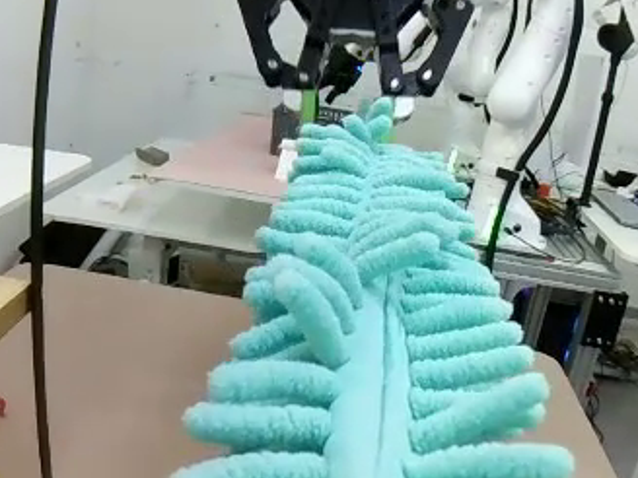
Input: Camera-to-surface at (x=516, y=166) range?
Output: 1.56 m
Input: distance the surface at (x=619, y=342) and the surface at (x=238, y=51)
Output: 2.10 m
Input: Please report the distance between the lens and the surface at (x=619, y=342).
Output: 2.89 m
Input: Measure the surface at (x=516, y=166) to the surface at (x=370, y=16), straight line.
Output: 1.28 m
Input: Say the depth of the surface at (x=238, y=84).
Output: 3.01 m
